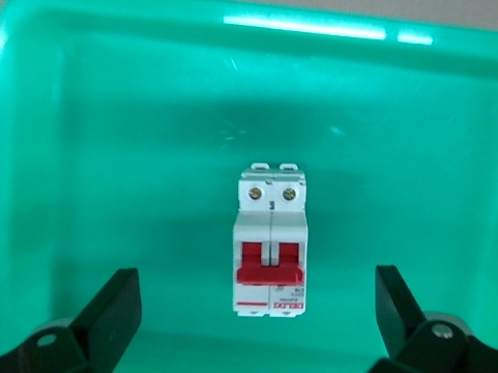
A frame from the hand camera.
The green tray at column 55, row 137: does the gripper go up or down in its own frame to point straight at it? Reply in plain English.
In the end effector's frame, pointing straight at the green tray at column 55, row 137 requires the gripper to move up.
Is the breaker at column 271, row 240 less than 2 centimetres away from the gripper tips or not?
No.
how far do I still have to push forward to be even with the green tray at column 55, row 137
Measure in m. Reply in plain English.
Along the gripper's pointing direction, the green tray at column 55, row 137 lies ahead of the fingertips by 0.094 metres.
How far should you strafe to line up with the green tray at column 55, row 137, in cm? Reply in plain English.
Centering the tool tip on the green tray at column 55, row 137 calls for a sideways translation of 13.2 centimetres to the left.
